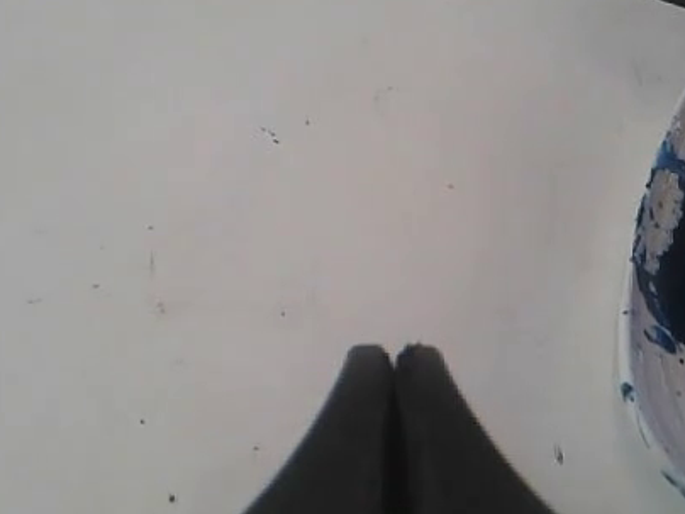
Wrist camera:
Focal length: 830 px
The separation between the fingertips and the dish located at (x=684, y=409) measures 173 millimeters.
